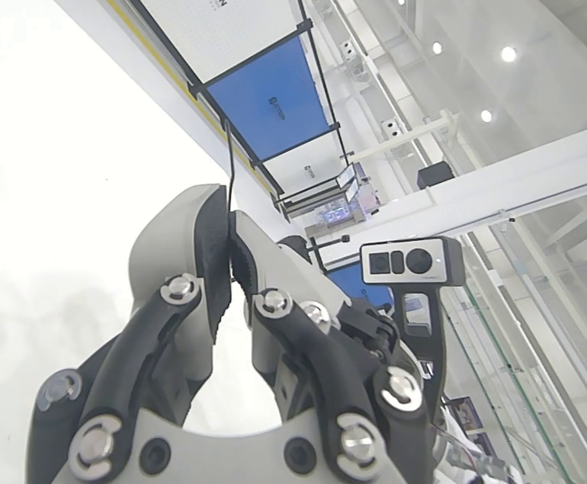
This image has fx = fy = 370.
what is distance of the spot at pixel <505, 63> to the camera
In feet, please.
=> 13.0 ft.
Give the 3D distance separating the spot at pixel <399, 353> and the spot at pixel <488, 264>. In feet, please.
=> 17.1 ft.
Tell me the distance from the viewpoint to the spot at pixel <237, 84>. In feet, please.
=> 8.3 ft.
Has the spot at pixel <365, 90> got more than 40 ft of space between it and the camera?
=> No.
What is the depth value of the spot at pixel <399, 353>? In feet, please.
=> 0.7 ft.
